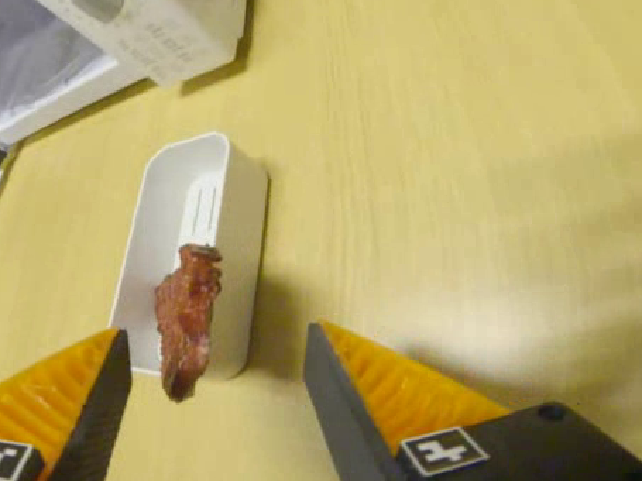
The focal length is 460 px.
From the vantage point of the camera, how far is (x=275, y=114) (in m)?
0.30

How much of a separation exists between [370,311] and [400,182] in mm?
78

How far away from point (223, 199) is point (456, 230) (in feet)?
0.40

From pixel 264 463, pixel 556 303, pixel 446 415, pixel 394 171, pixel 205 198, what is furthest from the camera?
pixel 205 198

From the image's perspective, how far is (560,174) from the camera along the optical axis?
202mm

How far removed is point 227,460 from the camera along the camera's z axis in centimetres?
22.2

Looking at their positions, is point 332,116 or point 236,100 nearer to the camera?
point 332,116

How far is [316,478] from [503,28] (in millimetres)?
299

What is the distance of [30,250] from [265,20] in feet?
1.14

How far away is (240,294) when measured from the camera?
0.784 feet

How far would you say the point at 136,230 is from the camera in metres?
0.26

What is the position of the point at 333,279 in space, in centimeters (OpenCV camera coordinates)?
(0.7, 2.4, 24.1)

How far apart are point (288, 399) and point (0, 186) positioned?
1.658 ft

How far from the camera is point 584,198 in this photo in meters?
0.19

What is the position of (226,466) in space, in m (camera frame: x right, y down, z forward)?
(-0.041, 0.145, 0.220)

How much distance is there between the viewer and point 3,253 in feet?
1.38

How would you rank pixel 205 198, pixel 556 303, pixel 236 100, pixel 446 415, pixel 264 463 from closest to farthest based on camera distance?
pixel 446 415, pixel 556 303, pixel 264 463, pixel 205 198, pixel 236 100

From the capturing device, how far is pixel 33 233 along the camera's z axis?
0.40 m

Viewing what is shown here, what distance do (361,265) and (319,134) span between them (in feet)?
0.34

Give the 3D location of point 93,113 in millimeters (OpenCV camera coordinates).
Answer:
(-249, -156, 435)

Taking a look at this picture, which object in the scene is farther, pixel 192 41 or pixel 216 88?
pixel 216 88

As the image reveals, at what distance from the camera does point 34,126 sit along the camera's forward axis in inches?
18.30

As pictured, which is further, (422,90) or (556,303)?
(422,90)
